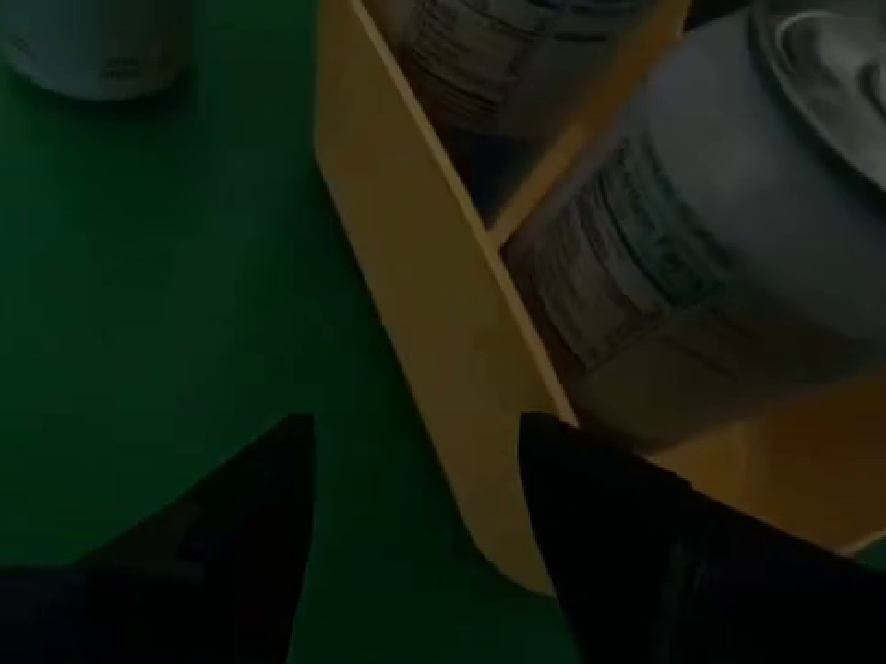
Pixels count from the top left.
distance left right from fingers to the can at 724,259?
Answer:
1.9 inches to the right.
Where does the can at 724,259 lie vertically with respect to the gripper's line of approach, according to the wrist camera?
Answer:
1.4 inches up.
